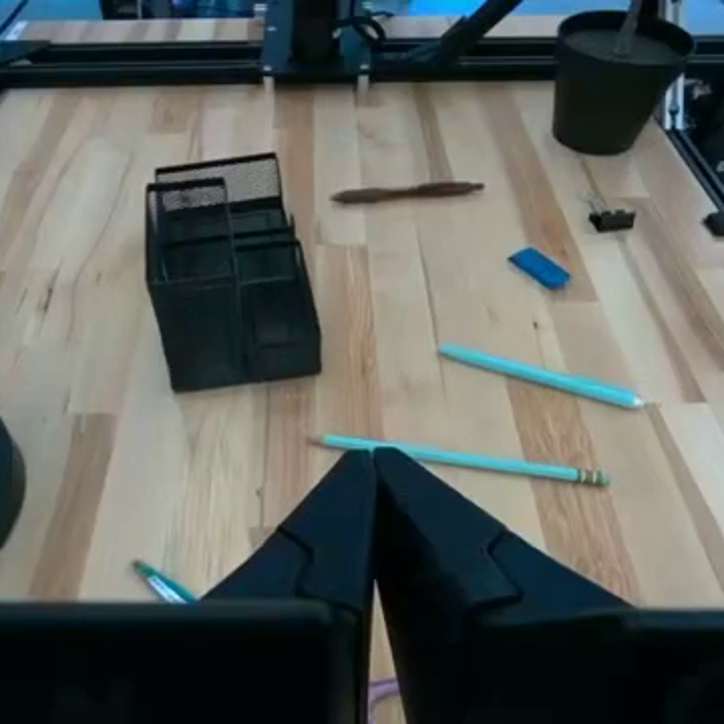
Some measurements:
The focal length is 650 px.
Keeping the organizer at pixel column 228, row 284 where it is, which way must the teal pen at pixel column 568, row 383 be moved to reach it, right or left?
Left.
Will the fingertips go beyond the teal pen at pixel column 568, row 383 if the gripper is pushed forward 66 cm?
Yes.
